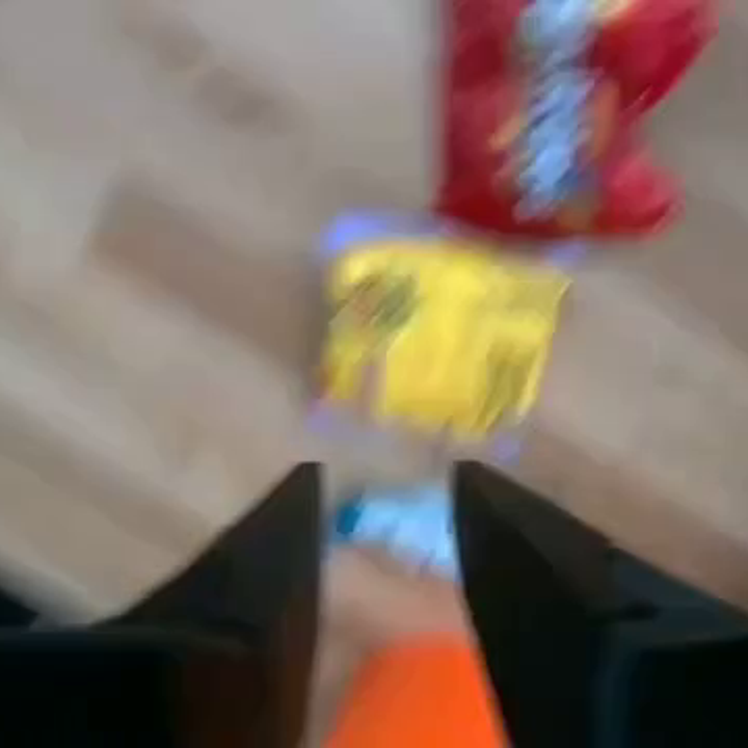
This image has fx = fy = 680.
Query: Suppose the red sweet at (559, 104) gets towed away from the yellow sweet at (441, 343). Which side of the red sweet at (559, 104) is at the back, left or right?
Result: left
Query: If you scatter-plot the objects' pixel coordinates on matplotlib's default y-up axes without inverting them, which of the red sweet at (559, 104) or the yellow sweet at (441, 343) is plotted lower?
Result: the red sweet
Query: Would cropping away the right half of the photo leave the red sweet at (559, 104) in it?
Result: no
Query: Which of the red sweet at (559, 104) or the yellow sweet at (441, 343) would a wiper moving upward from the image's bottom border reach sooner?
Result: the yellow sweet
